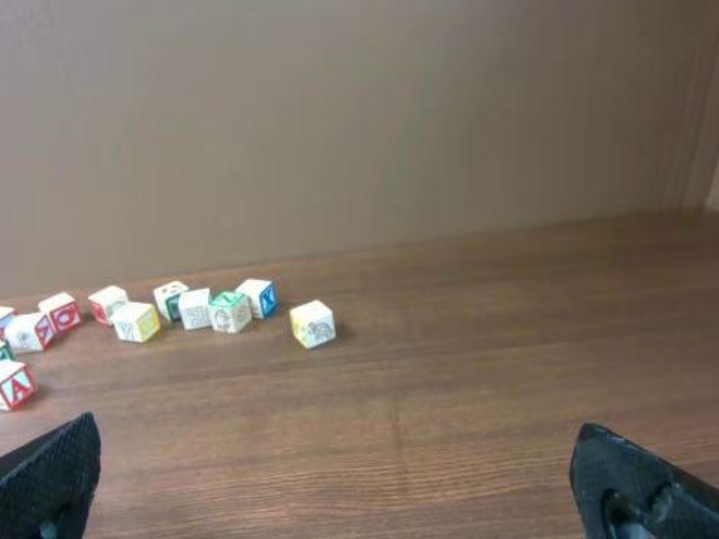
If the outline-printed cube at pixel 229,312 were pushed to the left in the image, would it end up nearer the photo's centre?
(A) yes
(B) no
B

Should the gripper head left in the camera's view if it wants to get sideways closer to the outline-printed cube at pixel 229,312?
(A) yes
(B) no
A

